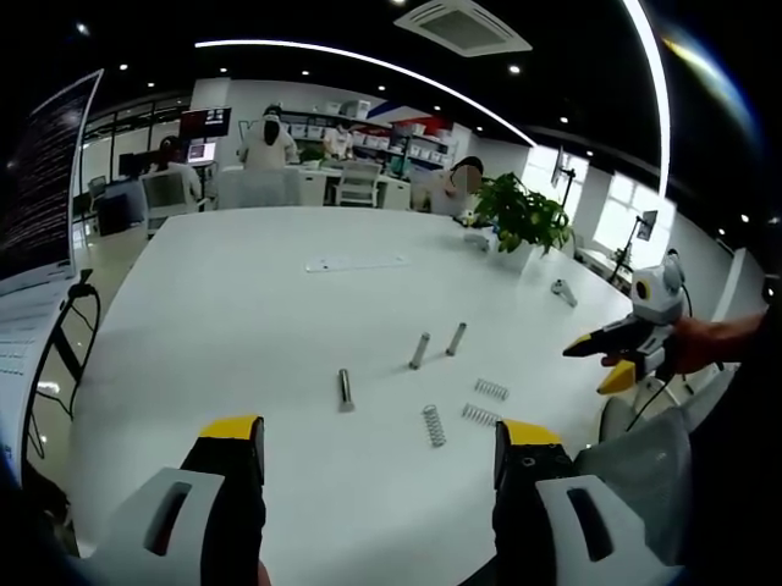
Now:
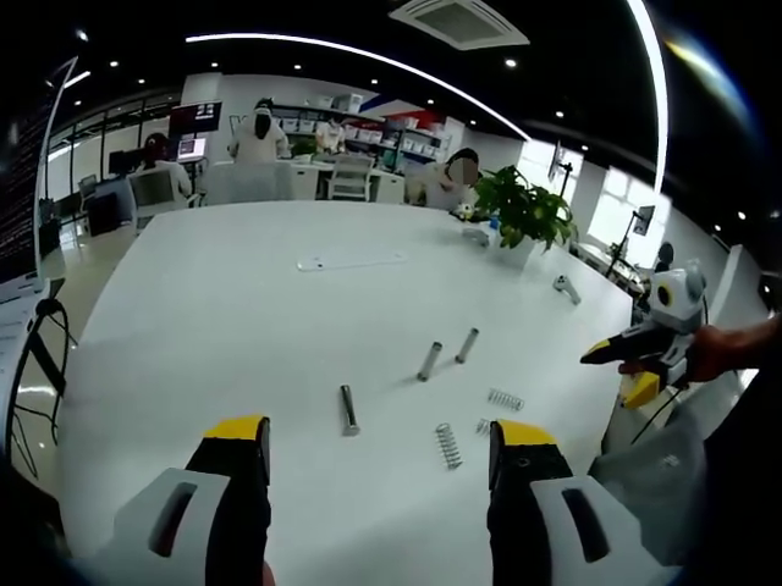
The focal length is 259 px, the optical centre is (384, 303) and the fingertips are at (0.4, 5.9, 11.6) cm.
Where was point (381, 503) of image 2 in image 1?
[370, 474]
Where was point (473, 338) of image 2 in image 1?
[461, 332]
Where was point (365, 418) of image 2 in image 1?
[360, 398]
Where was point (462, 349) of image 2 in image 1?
[452, 343]
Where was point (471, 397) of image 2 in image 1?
[458, 385]
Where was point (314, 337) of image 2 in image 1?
[317, 330]
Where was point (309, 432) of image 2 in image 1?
[308, 409]
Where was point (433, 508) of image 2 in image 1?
[417, 481]
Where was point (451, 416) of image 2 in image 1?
[438, 400]
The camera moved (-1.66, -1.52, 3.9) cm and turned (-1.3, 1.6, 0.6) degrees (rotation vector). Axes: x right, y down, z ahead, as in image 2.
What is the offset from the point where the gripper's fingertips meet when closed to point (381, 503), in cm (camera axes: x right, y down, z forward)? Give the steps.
Same point in image 1: (370, 474)
Lens distortion: too large to triangulate
Depth by eye ≈ 18.0 cm
Right of the camera ≈ -0.2 cm
Down from the camera ≈ 17.9 cm
Offset = (right, down, depth) - fingertips = (-0.2, 17.9, 18.0) - (0.4, 5.9, 11.6) = (-0.6, 12.0, 6.4) cm
Would closing now pinch that exact spot? no
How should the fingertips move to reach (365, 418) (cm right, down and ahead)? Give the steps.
Same point in image 1: (360, 398)
Lens distortion: too large to triangulate
Depth by eye ≈ 25.9 cm
Right of the camera ≈ -2.0 cm
Down from the camera ≈ 12.4 cm
Offset = (right, down, depth) - fingertips = (-2.0, 12.4, 25.9) - (0.4, 5.9, 11.6) = (-2.4, 6.5, 14.3) cm
Would closing now pinch that exact spot? no
